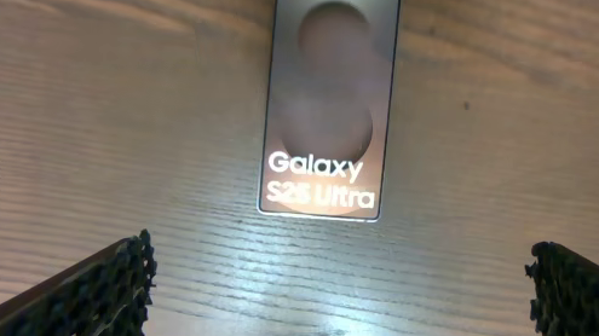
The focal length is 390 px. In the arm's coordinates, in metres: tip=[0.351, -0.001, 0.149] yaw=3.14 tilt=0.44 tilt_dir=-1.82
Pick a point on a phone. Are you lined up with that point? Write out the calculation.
Phone: at (334, 35)
Where the gripper would land: (323, 171)
Error right in the image ≈ 0.006 m
Error up in the image ≈ 0.084 m
Image right, in the arm's axes = (cos(yaw), sin(yaw)) = (cos(3.14), sin(3.14)) = (-1.000, 0.002)
Image up, in the arm's axes = (-sin(yaw), cos(yaw)) = (-0.002, -1.000)
Move = error right × image right + error up × image up = 0.006 × (-1.000, 0.002) + 0.084 × (-0.002, -1.000) = (-0.006, -0.084) m
Target = tip + move = (0.351, -0.001) + (-0.006, -0.084) = (0.345, -0.085) m
Length of the move = √((-0.006)² + (-0.084)²) = 0.084 m
Lined up (within 0.02 m)? 0.084 ≥ 0.02, so no
